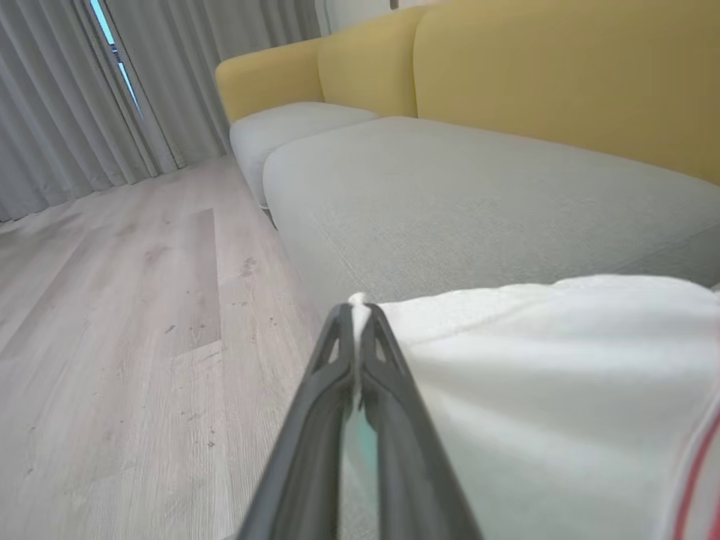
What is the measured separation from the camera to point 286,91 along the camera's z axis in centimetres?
227.7

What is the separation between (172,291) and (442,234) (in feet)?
3.563

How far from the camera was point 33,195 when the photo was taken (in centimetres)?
270.5

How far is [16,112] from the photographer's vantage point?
2.507 meters

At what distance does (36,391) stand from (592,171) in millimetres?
1360

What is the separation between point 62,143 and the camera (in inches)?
105.56

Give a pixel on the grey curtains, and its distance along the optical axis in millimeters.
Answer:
(25,97), 2479 millimeters

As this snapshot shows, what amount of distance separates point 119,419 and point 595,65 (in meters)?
1.219

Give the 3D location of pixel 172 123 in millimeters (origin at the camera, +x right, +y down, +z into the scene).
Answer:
(-1486, -1161, 2895)

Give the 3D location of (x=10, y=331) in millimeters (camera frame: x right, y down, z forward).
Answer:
(-1227, 213, 1216)

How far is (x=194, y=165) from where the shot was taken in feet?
9.781

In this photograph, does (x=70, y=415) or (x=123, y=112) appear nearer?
(x=70, y=415)

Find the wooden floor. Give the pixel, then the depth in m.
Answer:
(62, 337), 1.119 m

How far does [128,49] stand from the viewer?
8.548 ft

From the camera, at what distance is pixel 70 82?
8.362ft

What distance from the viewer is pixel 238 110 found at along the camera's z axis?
2.278 meters

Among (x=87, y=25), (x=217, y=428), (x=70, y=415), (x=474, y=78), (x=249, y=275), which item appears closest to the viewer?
(x=217, y=428)

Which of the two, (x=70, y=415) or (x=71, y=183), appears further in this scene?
(x=71, y=183)

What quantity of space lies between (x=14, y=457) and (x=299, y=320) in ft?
2.295
